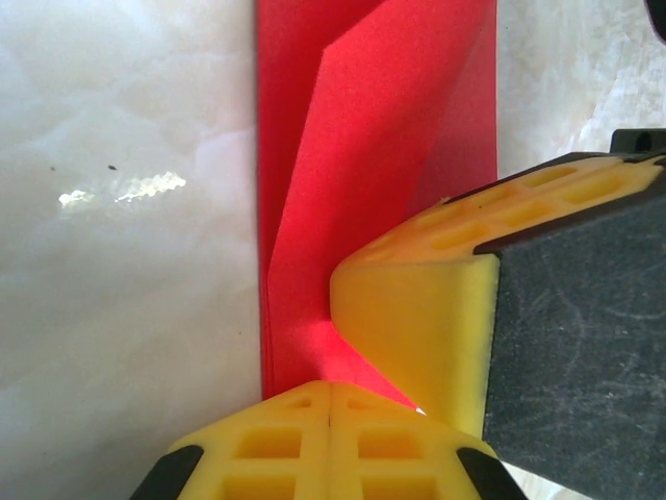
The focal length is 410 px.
The distance from the gripper fingertips to the paper at x=354, y=125 is what (centimeters)?
6 cm.
